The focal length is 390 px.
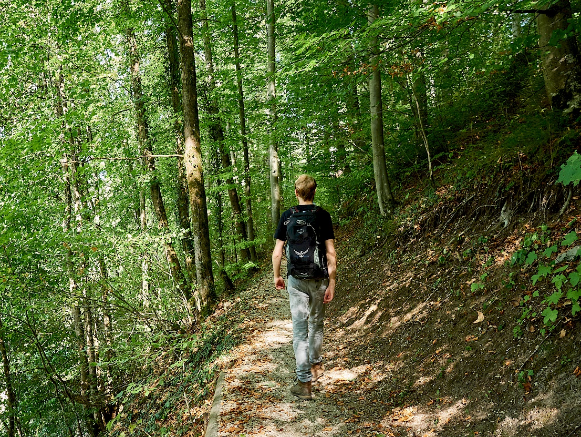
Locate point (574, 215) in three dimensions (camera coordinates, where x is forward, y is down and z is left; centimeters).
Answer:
(421, -3, -298)

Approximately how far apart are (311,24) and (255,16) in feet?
23.8

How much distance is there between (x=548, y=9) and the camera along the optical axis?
188 inches

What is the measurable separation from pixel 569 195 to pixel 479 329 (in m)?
1.78

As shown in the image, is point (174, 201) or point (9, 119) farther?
point (174, 201)

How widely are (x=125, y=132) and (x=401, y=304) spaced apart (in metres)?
10.4

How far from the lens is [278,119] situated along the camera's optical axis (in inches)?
470

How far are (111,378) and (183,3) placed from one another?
984cm

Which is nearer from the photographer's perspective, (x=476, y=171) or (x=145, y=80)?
(x=476, y=171)

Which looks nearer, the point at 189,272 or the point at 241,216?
the point at 189,272

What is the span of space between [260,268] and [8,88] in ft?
37.1

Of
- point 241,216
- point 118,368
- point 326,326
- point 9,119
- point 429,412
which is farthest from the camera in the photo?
point 241,216

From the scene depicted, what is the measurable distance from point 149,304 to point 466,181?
6.63 meters

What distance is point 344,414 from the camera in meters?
4.42

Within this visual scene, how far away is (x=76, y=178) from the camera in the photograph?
993 centimetres

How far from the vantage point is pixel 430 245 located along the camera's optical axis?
645 centimetres

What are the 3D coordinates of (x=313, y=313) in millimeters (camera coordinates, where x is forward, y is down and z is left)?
(4416, 1069, -260)

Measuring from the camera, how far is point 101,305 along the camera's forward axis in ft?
25.2

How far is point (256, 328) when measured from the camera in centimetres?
773

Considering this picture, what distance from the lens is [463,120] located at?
28.3ft

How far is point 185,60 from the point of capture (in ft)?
27.4

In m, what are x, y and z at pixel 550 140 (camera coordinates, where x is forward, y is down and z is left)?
(4.87, -0.94, -3.16)

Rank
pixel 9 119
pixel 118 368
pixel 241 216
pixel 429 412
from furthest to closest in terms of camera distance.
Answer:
pixel 241 216, pixel 9 119, pixel 118 368, pixel 429 412
